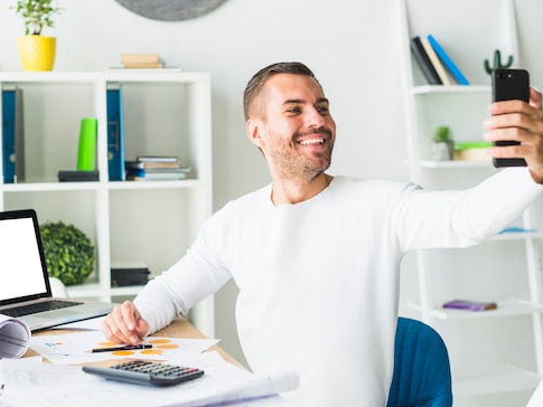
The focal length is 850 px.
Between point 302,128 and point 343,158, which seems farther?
point 343,158

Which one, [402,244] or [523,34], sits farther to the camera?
[523,34]

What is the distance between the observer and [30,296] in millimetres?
2178

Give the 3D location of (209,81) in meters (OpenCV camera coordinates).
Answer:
(-0.22, -0.44, 3.08)

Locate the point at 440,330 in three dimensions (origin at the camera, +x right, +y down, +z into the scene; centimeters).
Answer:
(74, 56, 374)

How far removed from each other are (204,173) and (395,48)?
1.10m

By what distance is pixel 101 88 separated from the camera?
3007 millimetres

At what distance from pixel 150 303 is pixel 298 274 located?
0.35m

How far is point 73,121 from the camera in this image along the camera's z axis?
3.28 metres

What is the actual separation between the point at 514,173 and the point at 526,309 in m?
2.12

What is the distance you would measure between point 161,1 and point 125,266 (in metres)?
1.04

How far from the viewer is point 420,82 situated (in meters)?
3.71

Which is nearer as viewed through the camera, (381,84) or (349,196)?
(349,196)

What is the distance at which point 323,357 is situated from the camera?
1905 millimetres

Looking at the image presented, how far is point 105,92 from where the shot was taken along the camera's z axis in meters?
3.03

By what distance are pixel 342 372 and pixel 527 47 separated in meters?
2.43

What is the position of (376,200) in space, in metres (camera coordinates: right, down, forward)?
(0.24, -0.01, 1.98)

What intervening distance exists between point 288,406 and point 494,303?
8.46 ft

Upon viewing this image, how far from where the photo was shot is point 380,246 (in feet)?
6.44

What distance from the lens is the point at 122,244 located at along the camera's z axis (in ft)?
11.0

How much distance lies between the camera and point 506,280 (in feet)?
12.6
